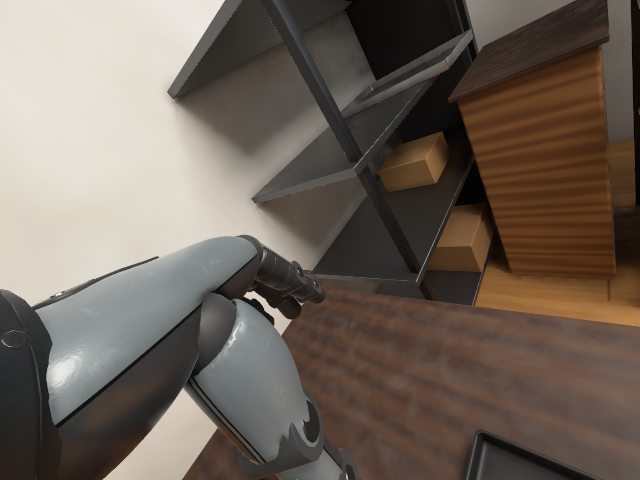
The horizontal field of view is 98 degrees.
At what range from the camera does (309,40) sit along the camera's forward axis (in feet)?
4.34

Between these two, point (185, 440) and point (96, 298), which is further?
point (185, 440)

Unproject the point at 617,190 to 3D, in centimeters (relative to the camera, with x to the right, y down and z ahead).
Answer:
(158.3, -26.3, 147.6)

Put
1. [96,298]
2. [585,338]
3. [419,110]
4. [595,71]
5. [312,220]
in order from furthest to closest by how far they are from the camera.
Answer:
[419,110] > [312,220] > [595,71] > [585,338] > [96,298]

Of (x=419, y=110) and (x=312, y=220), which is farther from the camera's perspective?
(x=419, y=110)

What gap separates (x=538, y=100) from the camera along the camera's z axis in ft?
2.92

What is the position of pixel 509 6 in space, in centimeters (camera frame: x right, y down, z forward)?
(107.7, -132.7, 157.7)

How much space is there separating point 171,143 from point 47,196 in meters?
0.35

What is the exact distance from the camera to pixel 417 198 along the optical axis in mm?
1261

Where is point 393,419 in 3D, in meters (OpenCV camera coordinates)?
(0.131, 0.320, 0.495)

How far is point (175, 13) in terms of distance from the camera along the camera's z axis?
0.92m

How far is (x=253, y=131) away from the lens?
3.602 feet

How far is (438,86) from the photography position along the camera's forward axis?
1531 millimetres

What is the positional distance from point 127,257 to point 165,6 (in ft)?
2.67

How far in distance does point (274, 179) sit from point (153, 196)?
433mm

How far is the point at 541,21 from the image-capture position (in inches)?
43.75

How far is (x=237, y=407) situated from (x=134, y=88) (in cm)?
104.7

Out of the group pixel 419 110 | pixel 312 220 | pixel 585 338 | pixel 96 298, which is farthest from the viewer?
pixel 419 110

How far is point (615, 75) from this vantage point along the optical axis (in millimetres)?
1546

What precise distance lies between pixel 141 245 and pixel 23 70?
49.2cm

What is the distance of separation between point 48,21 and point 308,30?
0.99 meters

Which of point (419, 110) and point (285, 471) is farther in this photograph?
point (419, 110)

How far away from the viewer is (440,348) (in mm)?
546
